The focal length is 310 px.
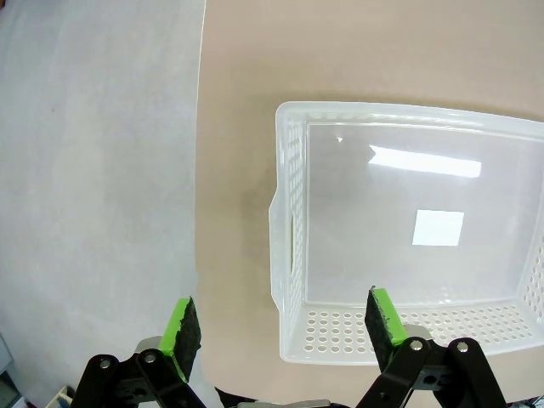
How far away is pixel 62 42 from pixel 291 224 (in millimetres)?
1708

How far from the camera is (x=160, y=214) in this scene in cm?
134.2

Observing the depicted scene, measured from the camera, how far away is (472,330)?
251mm

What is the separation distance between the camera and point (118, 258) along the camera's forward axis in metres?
1.468

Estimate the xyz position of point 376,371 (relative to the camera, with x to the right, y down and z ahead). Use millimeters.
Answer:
(130, 202, 328)

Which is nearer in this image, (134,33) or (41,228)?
(134,33)

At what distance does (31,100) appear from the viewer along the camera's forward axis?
4.290ft

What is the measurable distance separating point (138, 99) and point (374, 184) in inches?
48.67

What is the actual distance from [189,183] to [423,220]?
3.692 feet

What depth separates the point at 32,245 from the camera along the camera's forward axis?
1593 millimetres

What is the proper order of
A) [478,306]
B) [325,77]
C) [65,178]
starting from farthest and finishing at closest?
[65,178] → [478,306] → [325,77]

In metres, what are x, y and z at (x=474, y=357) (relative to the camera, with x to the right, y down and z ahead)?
(0.072, 0.053, 0.083)

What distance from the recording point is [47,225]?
151.6 centimetres

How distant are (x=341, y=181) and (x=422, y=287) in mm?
142

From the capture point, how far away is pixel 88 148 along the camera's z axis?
1.317 m

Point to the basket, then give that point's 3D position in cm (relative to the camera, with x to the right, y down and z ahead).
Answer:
[288, 195], at (1.2, -0.9, 21.1)

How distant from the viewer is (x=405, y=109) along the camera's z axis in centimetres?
18.1

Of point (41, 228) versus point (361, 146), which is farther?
point (41, 228)
